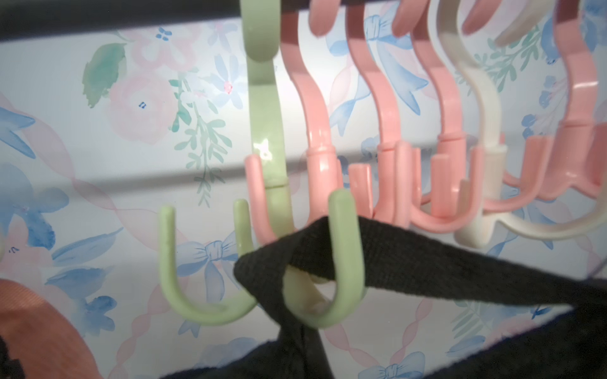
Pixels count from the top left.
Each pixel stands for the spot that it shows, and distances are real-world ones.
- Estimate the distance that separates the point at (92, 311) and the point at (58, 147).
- 230 millimetres
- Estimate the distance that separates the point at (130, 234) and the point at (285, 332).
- 341 millimetres
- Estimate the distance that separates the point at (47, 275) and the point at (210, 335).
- 246 millimetres
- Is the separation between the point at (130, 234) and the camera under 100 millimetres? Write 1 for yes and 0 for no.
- 0
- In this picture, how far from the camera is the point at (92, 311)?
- 322 millimetres
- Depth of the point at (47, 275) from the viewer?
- 303 millimetres
